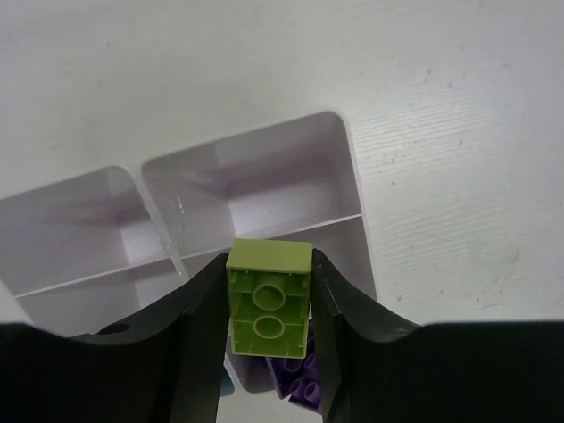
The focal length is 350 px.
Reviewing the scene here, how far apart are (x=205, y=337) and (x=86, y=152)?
0.881 ft

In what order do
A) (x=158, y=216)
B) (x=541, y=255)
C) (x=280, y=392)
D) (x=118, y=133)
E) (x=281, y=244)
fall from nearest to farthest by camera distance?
(x=281, y=244) < (x=158, y=216) < (x=280, y=392) < (x=541, y=255) < (x=118, y=133)

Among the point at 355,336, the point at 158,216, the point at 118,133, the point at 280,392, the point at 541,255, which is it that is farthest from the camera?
the point at 118,133

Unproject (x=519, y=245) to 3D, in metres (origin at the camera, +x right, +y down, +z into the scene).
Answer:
(0.181, 0.026, 0.265)

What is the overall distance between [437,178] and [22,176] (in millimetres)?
351

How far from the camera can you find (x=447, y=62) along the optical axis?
26.7cm

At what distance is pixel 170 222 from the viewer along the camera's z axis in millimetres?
175

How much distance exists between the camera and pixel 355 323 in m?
0.075

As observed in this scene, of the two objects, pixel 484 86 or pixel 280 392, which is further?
pixel 484 86

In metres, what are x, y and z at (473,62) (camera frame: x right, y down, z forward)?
(0.145, -0.113, 0.265)

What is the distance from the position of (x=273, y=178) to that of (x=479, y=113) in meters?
0.165

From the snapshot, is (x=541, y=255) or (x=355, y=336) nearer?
(x=355, y=336)

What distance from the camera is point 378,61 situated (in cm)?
27.3

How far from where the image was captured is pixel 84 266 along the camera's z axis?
0.799 ft

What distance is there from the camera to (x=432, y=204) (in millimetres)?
271

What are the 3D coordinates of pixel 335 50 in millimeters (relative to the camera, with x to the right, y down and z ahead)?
(42, -127, 276)

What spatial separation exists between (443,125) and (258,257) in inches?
8.14

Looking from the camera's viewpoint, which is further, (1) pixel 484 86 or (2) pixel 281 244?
(1) pixel 484 86

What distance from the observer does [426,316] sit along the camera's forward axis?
10.79 inches

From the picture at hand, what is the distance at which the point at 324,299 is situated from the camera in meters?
0.093

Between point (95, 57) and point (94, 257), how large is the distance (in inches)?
6.75

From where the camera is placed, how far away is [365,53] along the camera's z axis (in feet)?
0.898

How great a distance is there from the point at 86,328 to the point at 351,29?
0.290m
